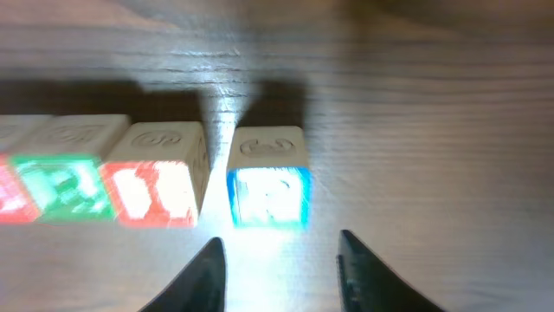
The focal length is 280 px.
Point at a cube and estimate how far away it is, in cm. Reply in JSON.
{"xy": [157, 165], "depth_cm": 9.7}
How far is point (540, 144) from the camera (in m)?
0.130
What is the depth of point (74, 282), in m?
0.184
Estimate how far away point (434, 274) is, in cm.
18.5
